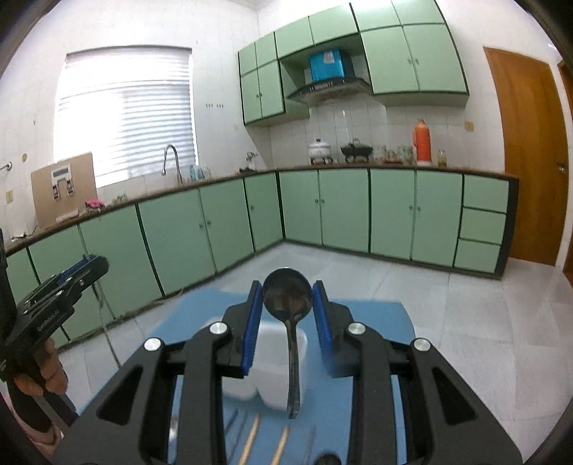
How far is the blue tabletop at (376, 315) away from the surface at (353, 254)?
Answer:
1.50 meters.
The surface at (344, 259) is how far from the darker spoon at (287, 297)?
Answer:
1.78 meters.
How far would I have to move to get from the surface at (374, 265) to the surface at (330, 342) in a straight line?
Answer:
1.74 meters.
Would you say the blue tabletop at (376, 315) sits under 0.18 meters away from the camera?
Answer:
Nope.
